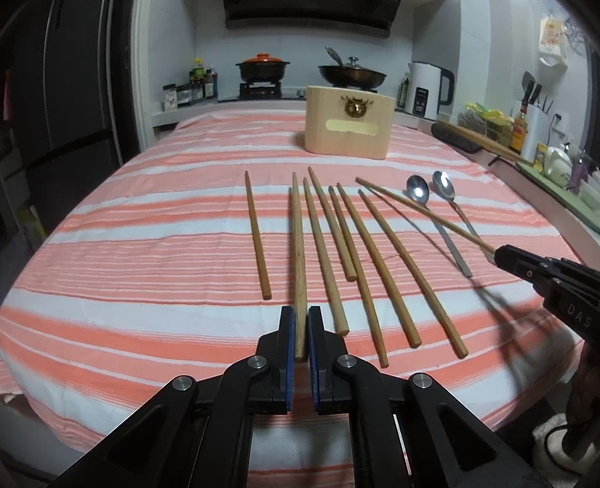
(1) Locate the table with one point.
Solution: (144,212)
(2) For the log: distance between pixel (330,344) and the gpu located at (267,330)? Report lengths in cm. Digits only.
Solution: Not in the image.
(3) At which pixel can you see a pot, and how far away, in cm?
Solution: (264,68), 84.9 centimetres
